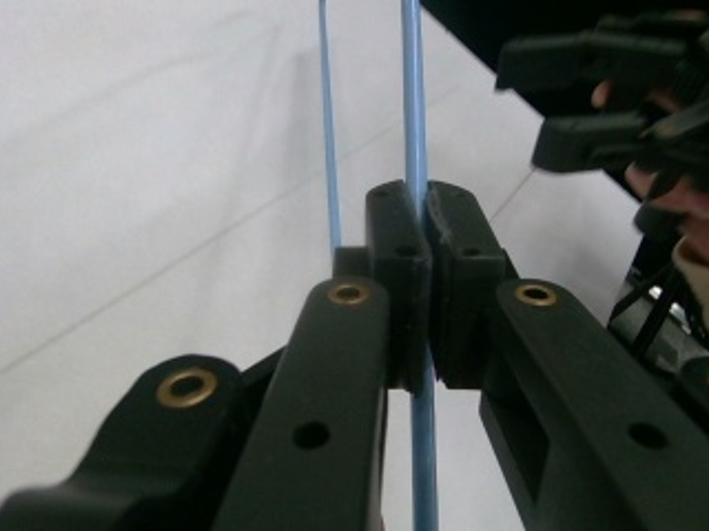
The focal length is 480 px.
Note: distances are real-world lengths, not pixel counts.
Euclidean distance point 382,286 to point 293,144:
0.23 metres
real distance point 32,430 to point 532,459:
0.17 metres
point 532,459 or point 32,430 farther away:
Point 32,430
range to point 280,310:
0.23 metres
